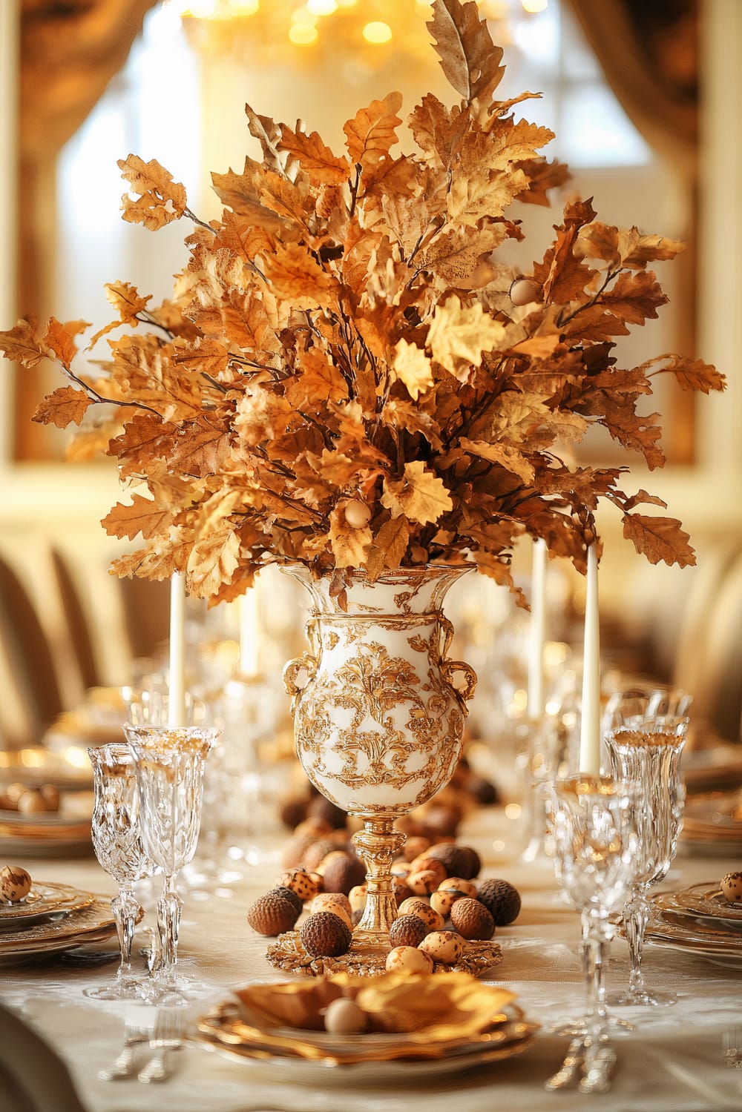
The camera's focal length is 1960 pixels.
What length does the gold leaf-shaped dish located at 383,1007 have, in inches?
That's around 8.3 in.
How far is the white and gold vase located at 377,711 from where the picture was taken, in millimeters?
1868 mm from the camera.
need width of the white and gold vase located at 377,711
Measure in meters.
About 0.164 m.
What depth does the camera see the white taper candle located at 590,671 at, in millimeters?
About 1778 mm.
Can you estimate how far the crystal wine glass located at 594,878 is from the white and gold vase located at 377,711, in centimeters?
About 35.6 cm, straight-line.
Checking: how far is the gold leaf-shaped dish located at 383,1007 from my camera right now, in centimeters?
It's roughly 152.8 cm from the lens.
